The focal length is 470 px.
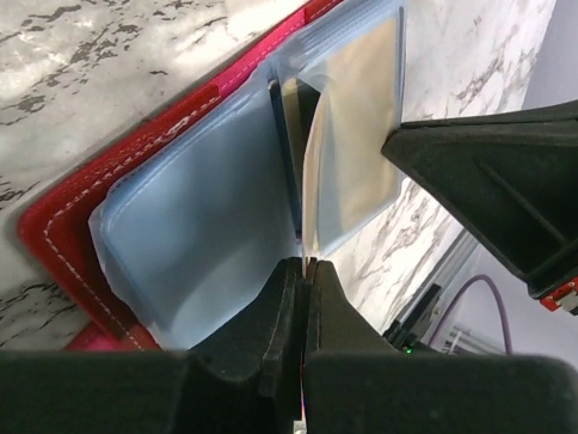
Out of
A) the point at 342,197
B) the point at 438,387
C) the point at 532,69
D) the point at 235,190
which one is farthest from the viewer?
the point at 532,69

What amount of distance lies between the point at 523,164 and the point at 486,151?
0.58 inches

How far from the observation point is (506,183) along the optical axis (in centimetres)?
17.7

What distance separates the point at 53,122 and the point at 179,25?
37mm

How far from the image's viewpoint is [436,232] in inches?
16.78

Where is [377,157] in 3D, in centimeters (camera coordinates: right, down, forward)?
(3.8, -2.5, 19.7)

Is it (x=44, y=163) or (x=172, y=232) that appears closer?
(x=44, y=163)

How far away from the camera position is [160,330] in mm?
144

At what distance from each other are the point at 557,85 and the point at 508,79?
0.146 metres

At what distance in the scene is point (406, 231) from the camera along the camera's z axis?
34.3 centimetres

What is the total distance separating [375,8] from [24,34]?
0.113 m

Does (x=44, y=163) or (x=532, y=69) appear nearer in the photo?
(x=44, y=163)

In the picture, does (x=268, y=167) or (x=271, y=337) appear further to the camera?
(x=268, y=167)

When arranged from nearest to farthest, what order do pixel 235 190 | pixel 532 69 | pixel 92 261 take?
pixel 92 261, pixel 235 190, pixel 532 69

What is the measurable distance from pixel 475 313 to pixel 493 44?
546 mm

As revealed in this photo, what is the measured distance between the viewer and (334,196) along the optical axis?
18.7 cm

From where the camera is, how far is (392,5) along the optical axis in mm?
165

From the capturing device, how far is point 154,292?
13.5cm

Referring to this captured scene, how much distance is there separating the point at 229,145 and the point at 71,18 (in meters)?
0.054

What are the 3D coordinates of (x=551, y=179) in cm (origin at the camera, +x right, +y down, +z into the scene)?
(9.9, -1.4, 16.9)

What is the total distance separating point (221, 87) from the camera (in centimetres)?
13.2

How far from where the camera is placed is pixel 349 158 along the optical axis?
0.183 m

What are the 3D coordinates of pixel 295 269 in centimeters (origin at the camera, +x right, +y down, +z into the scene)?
(0.2, 1.5, 13.3)
